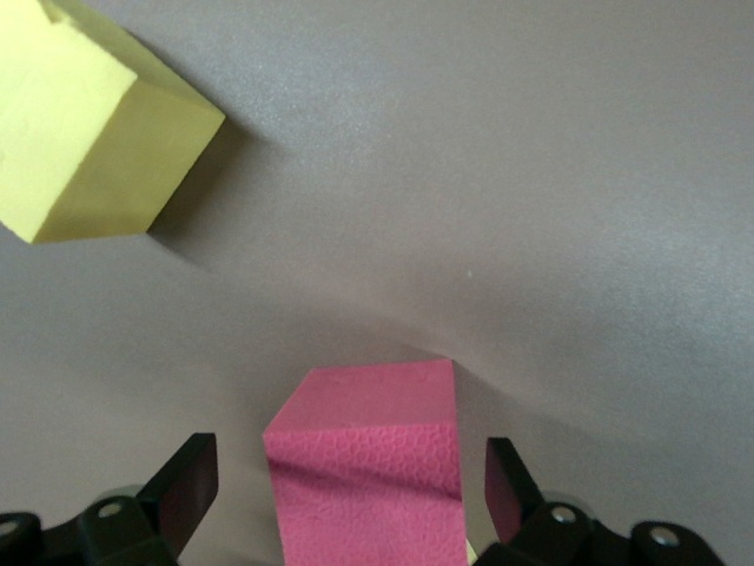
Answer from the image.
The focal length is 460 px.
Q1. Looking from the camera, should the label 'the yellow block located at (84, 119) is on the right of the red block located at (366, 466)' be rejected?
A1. Yes.

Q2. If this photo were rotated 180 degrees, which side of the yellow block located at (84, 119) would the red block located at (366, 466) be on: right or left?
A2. Left.

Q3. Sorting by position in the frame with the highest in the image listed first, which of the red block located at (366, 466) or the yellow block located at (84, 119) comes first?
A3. The yellow block.

